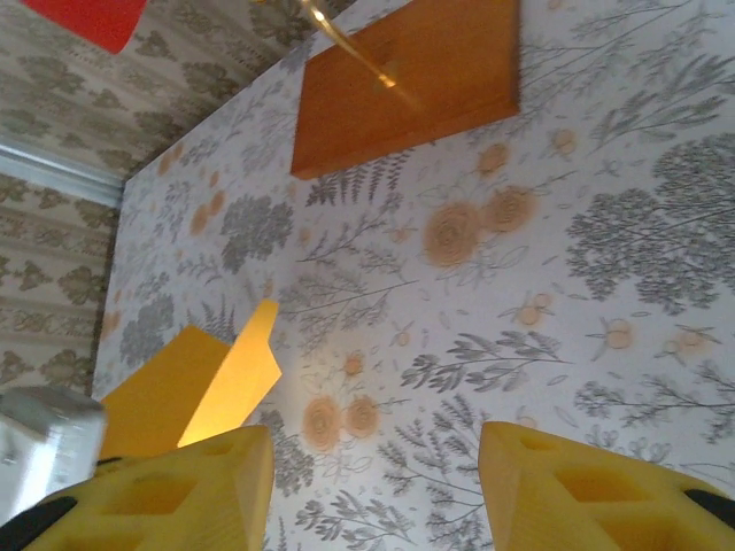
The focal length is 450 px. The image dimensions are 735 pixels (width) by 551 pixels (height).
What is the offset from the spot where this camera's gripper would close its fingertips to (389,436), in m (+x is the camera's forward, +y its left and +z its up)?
(0.207, -0.012, -0.073)

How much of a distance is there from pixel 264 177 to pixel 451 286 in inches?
10.61

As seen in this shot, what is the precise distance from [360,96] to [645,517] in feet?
1.20

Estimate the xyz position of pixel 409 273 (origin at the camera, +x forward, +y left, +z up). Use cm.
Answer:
(31.9, -2.7, 0.1)

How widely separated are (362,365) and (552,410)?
0.456 feet

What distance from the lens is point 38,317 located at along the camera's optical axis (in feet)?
2.29

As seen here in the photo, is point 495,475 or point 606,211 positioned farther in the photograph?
point 606,211

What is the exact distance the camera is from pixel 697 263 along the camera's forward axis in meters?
0.21

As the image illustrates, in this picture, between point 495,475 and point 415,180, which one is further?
point 415,180

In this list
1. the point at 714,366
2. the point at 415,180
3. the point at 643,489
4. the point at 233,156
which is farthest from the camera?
the point at 233,156

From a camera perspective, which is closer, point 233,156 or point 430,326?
point 430,326

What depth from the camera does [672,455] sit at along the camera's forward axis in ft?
0.65

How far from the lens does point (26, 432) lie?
0.18m

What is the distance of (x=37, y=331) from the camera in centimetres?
69.1

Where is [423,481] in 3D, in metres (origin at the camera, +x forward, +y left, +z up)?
(0.277, -0.032, -0.128)

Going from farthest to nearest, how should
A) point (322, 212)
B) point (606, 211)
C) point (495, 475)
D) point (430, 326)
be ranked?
1. point (322, 212)
2. point (430, 326)
3. point (606, 211)
4. point (495, 475)

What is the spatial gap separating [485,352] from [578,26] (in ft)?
0.68

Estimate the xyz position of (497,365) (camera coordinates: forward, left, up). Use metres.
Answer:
(0.262, -0.074, -0.053)

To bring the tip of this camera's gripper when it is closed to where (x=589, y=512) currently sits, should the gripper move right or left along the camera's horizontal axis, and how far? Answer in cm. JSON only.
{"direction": "right", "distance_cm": 2.8}

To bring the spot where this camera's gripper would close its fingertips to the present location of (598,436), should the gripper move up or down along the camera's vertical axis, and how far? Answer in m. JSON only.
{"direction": "down", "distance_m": 0.044}

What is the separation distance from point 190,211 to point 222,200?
0.255 ft

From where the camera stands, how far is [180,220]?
0.59m

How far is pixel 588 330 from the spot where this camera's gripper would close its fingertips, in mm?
180

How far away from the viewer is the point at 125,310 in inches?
25.55

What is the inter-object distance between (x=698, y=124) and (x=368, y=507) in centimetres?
29.5

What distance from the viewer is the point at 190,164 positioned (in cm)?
60.8

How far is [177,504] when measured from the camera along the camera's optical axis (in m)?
0.07
